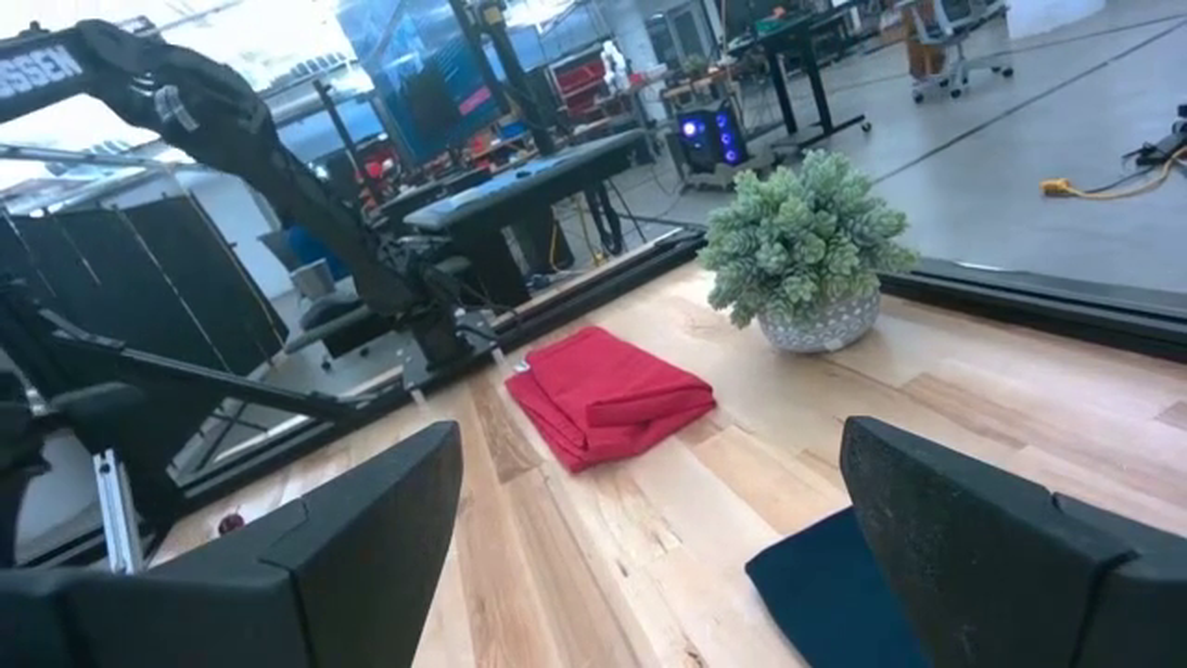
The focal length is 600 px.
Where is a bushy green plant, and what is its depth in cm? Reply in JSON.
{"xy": [800, 245], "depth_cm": 40.1}
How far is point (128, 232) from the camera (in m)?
3.689
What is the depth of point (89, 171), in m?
3.871
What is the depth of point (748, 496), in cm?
36.3
